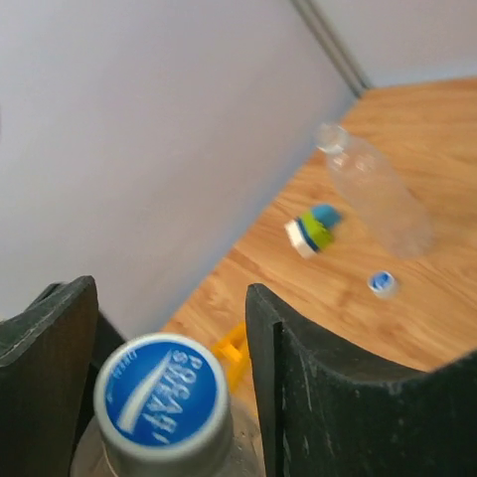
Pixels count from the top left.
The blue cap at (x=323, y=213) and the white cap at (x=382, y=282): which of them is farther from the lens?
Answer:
The blue cap
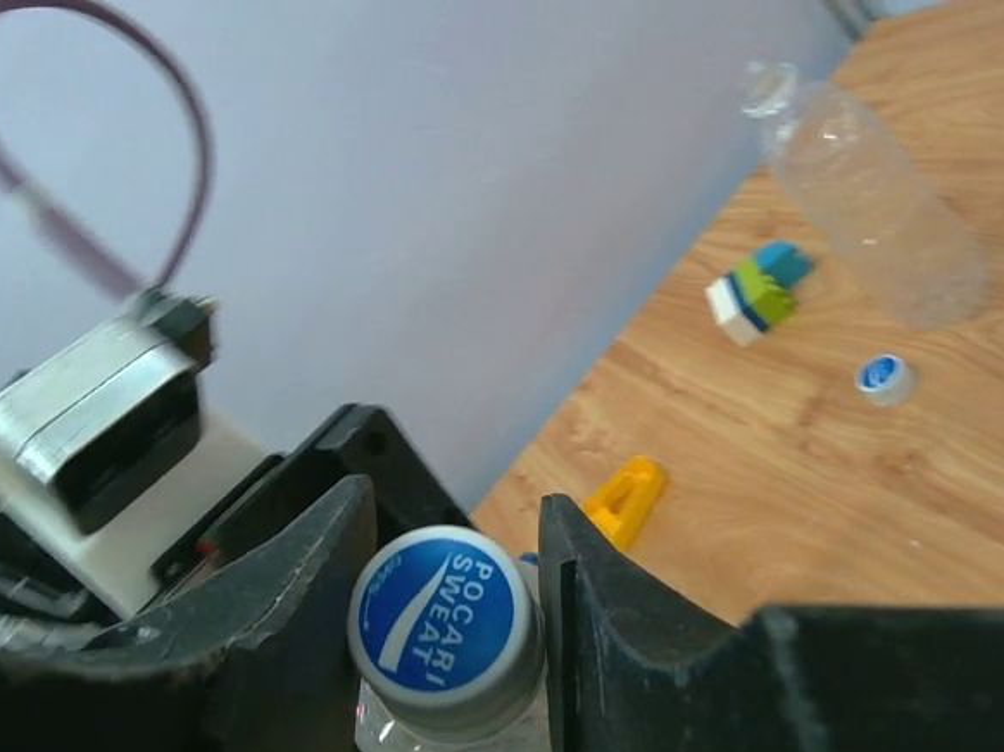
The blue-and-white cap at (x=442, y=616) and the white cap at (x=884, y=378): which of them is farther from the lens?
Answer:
The white cap
